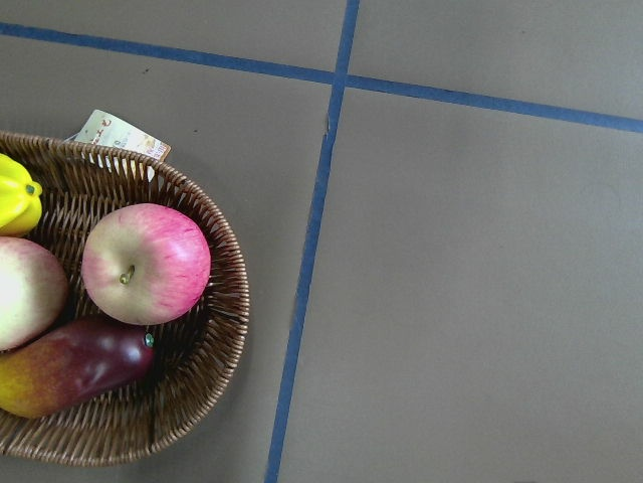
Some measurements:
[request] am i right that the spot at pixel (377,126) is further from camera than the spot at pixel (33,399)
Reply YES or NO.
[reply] YES
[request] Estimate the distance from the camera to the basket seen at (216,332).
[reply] 0.354 m
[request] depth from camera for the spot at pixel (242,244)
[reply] 0.376 m
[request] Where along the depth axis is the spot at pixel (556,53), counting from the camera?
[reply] 0.370 m
